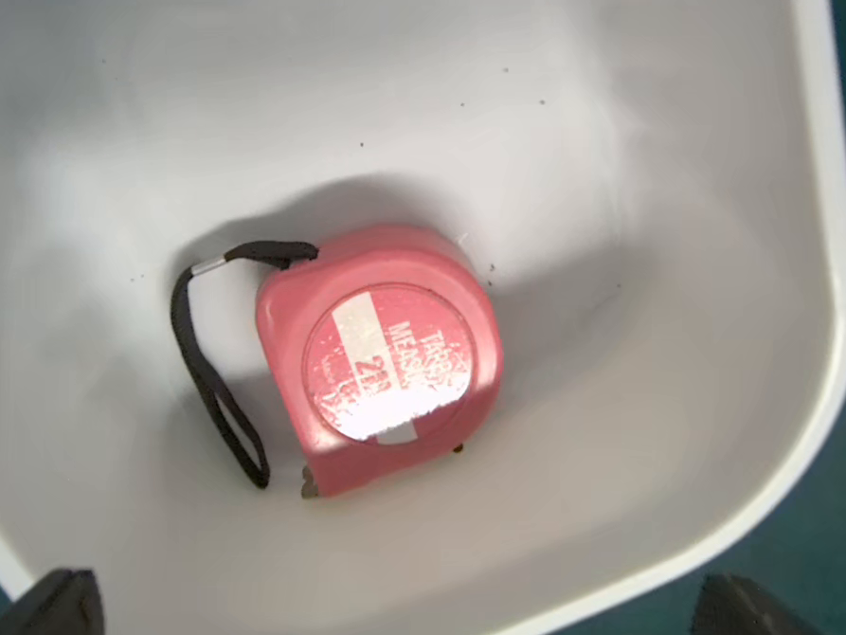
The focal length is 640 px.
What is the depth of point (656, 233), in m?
0.16
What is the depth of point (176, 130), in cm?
15.2
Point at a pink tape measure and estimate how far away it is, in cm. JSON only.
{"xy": [374, 308], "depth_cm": 15.2}
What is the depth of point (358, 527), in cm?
16.3
